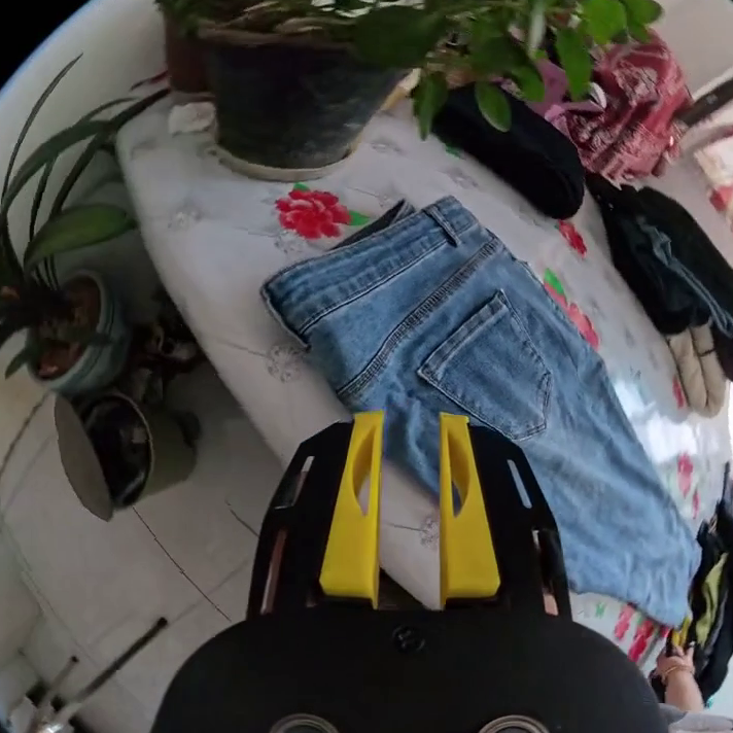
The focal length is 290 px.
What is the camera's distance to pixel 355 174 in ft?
1.04

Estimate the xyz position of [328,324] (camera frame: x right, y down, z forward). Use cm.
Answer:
(-2.5, -2.7, 19.0)

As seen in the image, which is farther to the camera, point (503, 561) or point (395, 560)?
point (395, 560)

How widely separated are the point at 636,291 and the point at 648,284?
37mm

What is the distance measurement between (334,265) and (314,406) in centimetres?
10.6

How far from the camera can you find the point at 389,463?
221mm

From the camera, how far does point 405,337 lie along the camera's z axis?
0.771 ft

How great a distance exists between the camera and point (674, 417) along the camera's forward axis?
393 mm

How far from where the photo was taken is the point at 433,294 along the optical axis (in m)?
0.24

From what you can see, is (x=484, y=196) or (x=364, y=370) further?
(x=484, y=196)

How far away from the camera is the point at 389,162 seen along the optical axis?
0.34 m

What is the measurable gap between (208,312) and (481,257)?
0.850 feet

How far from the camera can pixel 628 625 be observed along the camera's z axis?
0.21 metres

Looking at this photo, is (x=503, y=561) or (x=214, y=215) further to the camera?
(x=214, y=215)

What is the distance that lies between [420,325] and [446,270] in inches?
2.61

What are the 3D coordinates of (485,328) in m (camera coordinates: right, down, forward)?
(0.110, -0.038, 0.258)

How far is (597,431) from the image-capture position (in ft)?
0.92

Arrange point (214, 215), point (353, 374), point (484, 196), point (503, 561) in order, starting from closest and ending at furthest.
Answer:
point (503, 561)
point (353, 374)
point (214, 215)
point (484, 196)

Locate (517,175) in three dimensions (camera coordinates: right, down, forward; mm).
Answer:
(219, -314, 369)

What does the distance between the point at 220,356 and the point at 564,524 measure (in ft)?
1.25

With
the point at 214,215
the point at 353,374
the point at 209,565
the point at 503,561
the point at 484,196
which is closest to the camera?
the point at 503,561

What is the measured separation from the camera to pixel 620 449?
288 millimetres

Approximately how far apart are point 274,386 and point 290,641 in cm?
19.3
